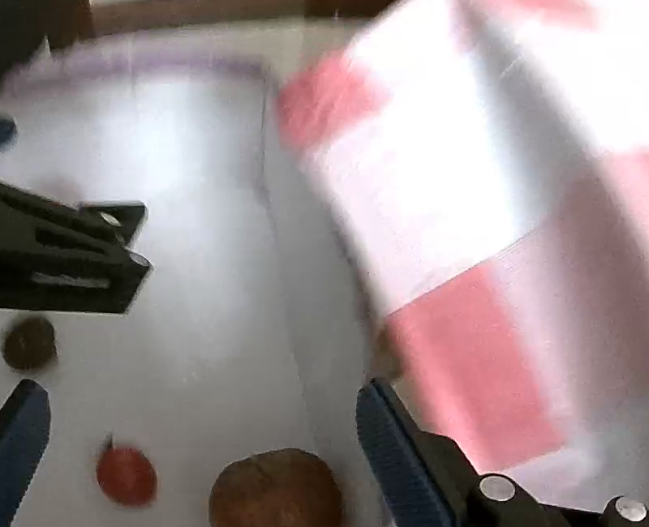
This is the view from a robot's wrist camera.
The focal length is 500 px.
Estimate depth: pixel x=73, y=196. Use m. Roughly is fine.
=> That's 0.35 m.
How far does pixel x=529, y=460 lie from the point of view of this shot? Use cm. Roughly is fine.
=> Looks like 12 cm.
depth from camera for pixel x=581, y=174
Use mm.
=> It's 120 mm away.
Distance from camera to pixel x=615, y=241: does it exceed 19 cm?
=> No
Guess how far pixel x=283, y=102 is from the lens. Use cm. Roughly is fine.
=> Around 17 cm.
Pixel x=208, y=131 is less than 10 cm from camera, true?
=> No
